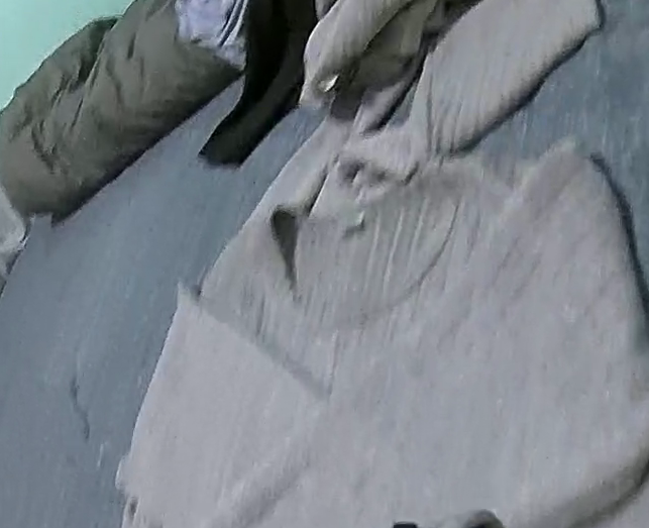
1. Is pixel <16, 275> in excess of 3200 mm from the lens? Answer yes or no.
no
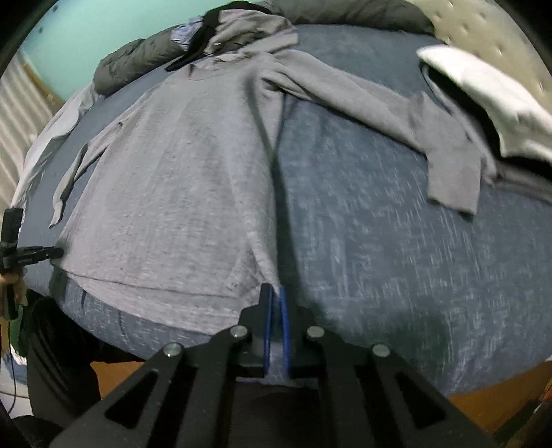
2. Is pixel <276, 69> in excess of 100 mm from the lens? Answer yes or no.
yes
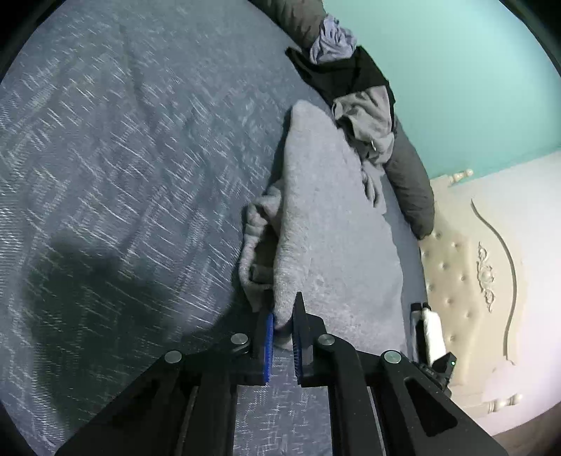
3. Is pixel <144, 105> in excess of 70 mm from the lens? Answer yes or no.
yes
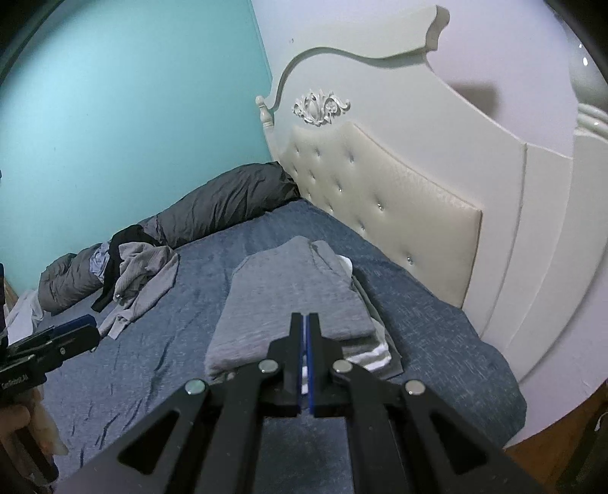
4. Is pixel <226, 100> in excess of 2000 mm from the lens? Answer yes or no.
no
